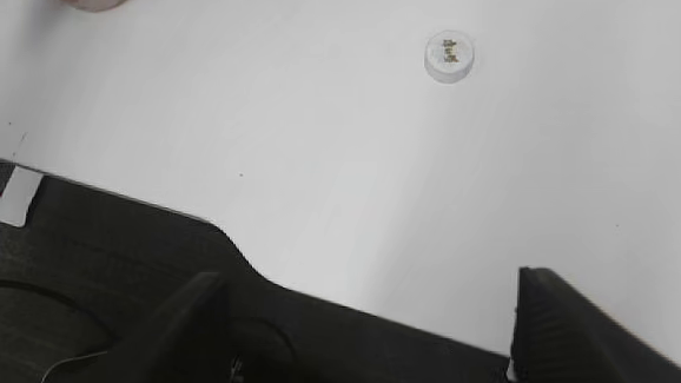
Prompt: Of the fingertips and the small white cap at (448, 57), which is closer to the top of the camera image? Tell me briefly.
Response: The small white cap at (448, 57) is closer to the top edge than the fingertips.

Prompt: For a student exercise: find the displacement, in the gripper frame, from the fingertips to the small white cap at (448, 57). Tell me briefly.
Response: 1.9 inches to the right, 0.2 inches up and 9.8 inches forward, gripper frame.

